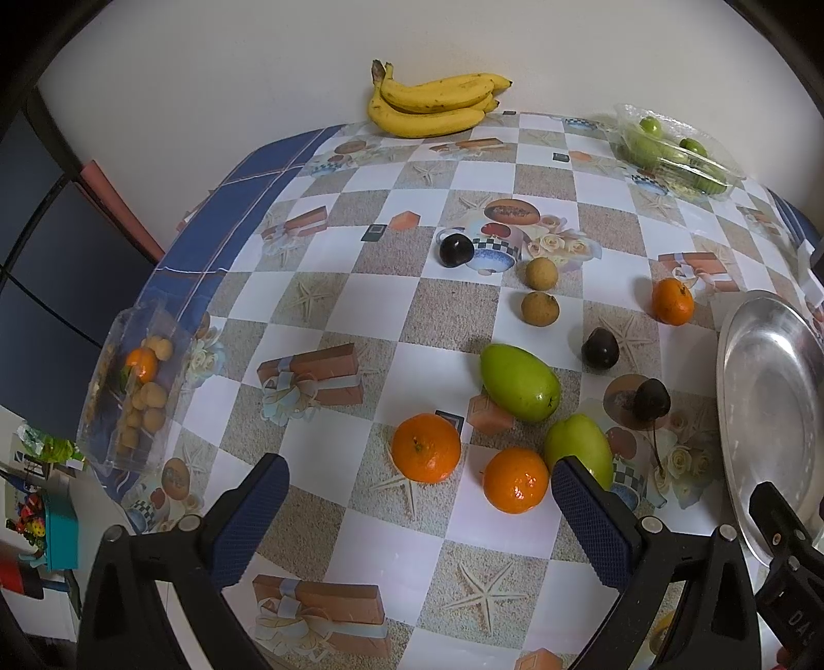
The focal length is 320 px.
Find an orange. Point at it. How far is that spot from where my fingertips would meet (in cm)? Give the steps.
Where the fingertips would meet: at (417, 445), depth ≈ 13.1 cm
Orange: at (425, 442), depth ≈ 16.6 cm
Forward = object depth - fingertip depth = 16.6 - 13.1 = 3.5 cm
Right of the fingertips ≈ 0.4 cm
Down from the fingertips ≈ 0.8 cm
Straight-line distance = sqrt(forward^2 + right^2 + down^2) = sqrt(3.5^2 + 0.4^2 + 0.8^2) = 3.6 cm
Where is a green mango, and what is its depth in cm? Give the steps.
Location: (521, 385)
Edges: (501, 407), (534, 356)
Apparent size = sqrt((534 - 501)^2 + (407 - 356)^2) = 61 px
Actual size ≈ 3.5 cm
Distance = focal length * actual size / apparent size = 320 * 3.5 / 61 = 18.4 cm
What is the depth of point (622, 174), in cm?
26.7
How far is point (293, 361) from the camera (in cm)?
24.7
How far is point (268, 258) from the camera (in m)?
0.316
